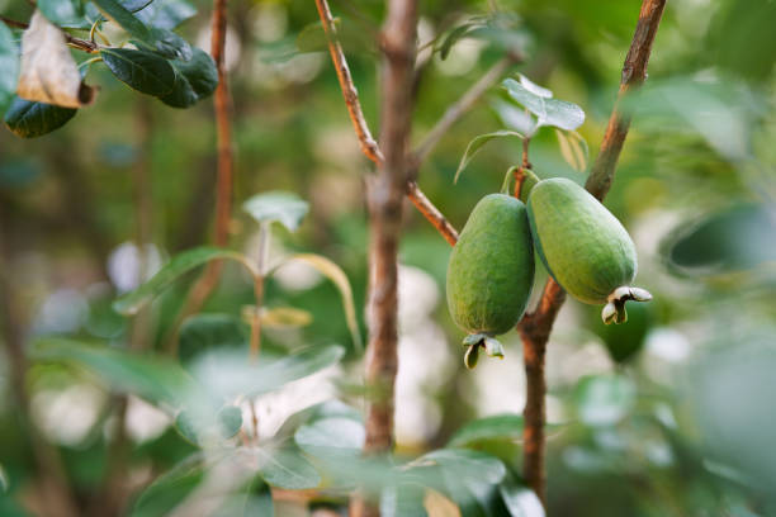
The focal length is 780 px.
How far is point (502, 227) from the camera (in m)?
0.266
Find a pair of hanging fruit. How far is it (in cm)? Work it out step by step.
Pixel: (561, 251)
Edge pixels: (446, 289), (624, 231)
Size in pixels = sqrt((624 - 446)**2 + (289 - 231)**2) = 187 px
Actual size ~ 6.2 cm
Depth = focal length * actual size / size in pixels = 780 * 6.2 / 187 = 25.9 cm
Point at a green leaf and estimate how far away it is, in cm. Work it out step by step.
Pixel: (122, 369)
Edge pixels: (36, 344), (195, 390)
Size in pixels = sqrt((195 - 36)**2 + (390 - 344)**2) = 166 px
Actual size ~ 4.7 cm
Depth = focal length * actual size / size in pixels = 780 * 4.7 / 166 = 22.1 cm
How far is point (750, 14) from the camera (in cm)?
25.3
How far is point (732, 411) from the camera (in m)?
0.260
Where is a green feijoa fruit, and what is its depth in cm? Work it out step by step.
Pixel: (491, 269)
Edge pixels: (486, 350), (504, 194)
Size in pixels = sqrt((504 - 486)**2 + (350 - 194)**2) = 157 px
Actual size ~ 5.2 cm
Depth = focal length * actual size / size in pixels = 780 * 5.2 / 157 = 25.8 cm
